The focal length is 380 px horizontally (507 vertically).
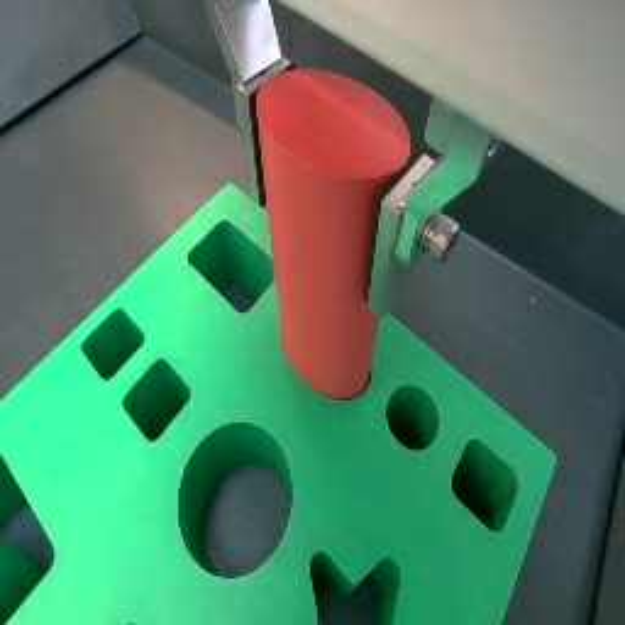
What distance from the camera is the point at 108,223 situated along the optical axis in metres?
0.322

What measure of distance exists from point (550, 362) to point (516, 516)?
12.9 cm

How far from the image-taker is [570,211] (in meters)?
0.263

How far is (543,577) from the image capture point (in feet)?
0.699

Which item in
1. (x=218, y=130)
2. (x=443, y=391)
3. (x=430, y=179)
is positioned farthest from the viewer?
(x=218, y=130)

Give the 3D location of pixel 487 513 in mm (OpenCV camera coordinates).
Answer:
(102, 85, 212)

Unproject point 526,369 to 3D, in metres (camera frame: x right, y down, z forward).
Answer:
(0.157, 0.031, 0.270)

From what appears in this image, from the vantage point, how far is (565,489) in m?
0.234

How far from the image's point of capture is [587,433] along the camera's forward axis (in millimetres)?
250

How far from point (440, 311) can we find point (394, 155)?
0.193 m

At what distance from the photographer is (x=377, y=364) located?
211 mm

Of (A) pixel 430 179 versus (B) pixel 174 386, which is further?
(B) pixel 174 386

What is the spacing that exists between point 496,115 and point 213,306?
0.603 feet

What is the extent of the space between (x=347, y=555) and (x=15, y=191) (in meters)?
0.361

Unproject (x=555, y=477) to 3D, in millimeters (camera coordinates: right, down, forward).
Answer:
(157, 78, 237)

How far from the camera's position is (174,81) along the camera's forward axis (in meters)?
0.411

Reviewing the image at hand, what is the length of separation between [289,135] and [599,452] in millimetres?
258

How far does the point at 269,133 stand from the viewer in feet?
0.384

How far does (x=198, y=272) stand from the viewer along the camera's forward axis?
0.263 metres

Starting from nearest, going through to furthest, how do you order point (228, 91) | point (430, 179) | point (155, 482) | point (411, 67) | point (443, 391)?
point (411, 67)
point (430, 179)
point (155, 482)
point (443, 391)
point (228, 91)

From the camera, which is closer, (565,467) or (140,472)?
(140,472)

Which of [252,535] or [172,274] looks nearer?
[252,535]

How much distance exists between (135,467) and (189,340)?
58mm
